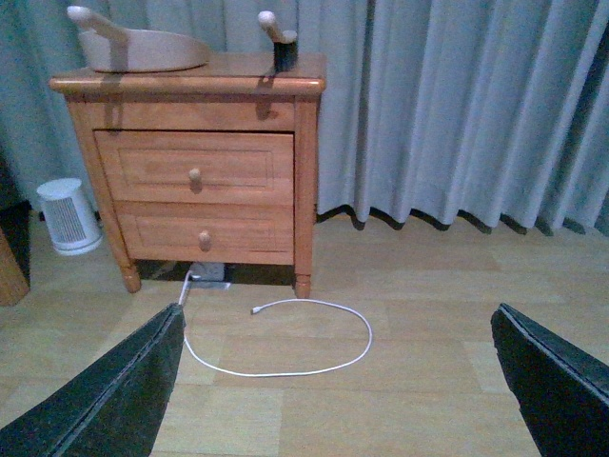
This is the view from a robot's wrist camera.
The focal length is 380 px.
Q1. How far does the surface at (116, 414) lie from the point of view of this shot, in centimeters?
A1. 7.2 cm.

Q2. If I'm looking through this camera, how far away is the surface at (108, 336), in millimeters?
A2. 813 mm.

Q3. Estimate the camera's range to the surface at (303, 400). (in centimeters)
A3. 69.0 cm.

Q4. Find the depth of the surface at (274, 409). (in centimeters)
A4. 67.2 cm.

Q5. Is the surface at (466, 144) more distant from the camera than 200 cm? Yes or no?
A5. No.

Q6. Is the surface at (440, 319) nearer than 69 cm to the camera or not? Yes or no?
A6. No.

